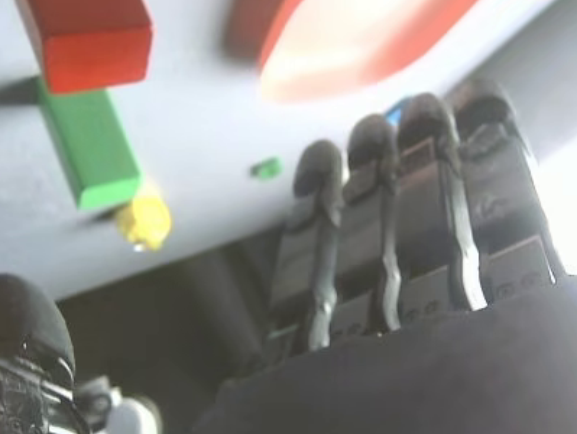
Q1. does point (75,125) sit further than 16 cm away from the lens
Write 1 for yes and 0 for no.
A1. 1

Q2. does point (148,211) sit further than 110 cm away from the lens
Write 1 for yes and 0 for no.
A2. 0

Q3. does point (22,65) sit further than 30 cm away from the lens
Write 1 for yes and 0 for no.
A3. 0

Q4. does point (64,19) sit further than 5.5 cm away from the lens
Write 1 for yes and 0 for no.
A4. 1

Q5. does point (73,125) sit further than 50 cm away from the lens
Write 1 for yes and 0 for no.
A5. 0

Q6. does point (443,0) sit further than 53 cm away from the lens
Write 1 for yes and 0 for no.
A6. 0

